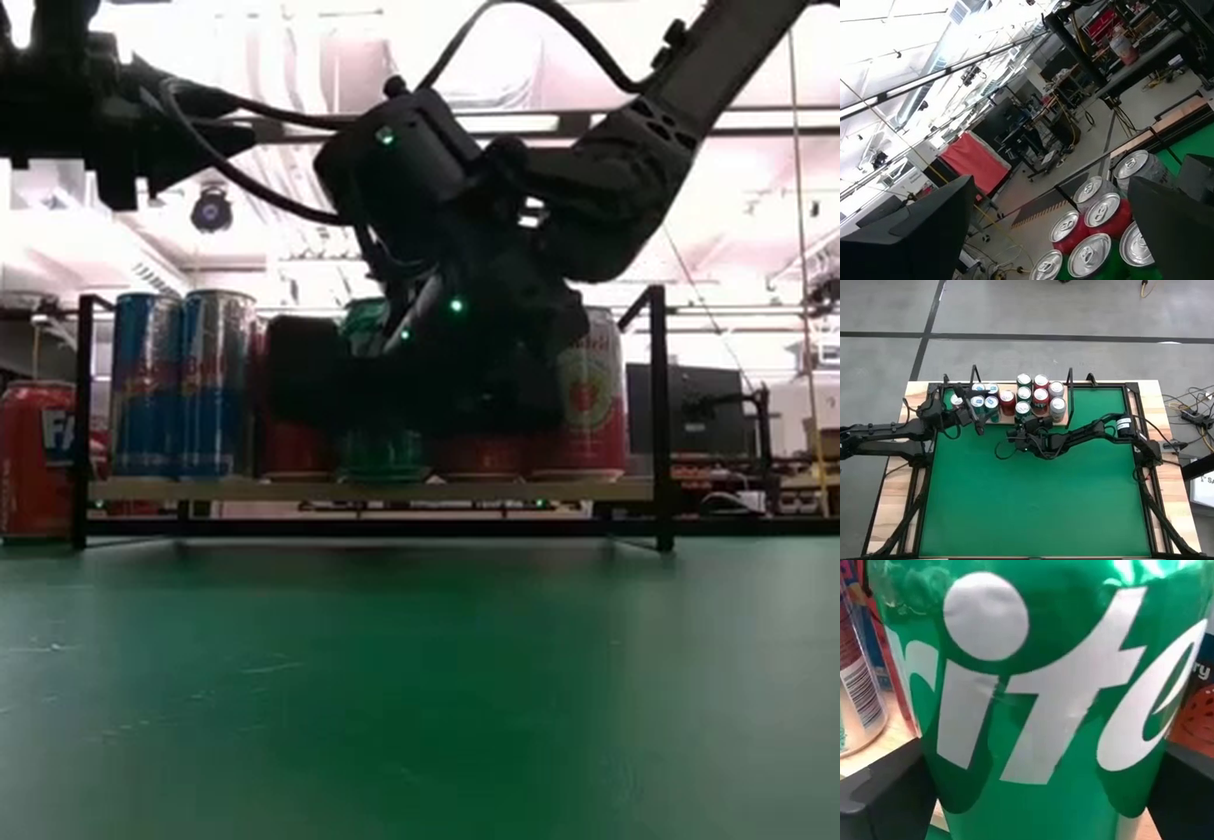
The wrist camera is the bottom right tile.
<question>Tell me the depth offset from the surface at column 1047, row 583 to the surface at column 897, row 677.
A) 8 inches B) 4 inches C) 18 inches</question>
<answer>B</answer>
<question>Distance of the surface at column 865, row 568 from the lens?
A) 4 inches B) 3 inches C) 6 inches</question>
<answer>A</answer>
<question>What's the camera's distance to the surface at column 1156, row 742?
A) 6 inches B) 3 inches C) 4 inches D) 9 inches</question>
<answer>B</answer>
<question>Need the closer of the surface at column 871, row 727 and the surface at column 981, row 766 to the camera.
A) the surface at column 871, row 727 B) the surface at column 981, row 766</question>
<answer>B</answer>
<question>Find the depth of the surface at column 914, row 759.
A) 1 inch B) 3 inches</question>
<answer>B</answer>
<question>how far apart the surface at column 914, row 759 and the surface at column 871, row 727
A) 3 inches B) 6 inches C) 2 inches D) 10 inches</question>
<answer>A</answer>
